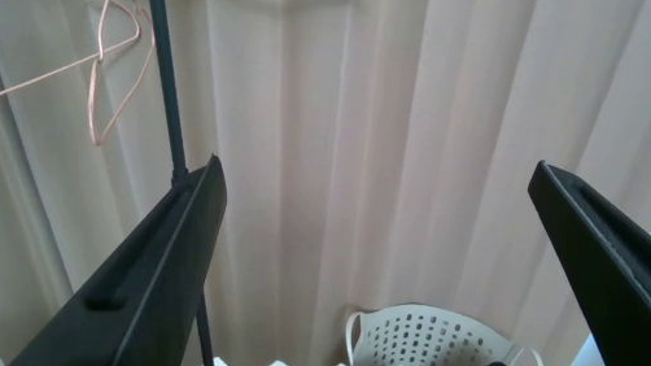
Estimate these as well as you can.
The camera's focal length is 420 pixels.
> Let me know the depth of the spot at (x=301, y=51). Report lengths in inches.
About 32.2 in from the camera.
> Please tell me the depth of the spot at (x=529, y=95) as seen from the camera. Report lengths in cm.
About 80.2 cm from the camera.
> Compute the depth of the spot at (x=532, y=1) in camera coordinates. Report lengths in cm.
Estimated at 71.7 cm.
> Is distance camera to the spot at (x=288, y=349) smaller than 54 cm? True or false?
false
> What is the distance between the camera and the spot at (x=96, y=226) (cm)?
Around 102.8 cm.
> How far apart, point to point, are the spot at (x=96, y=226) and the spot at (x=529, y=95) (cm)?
I get 99.3 cm.
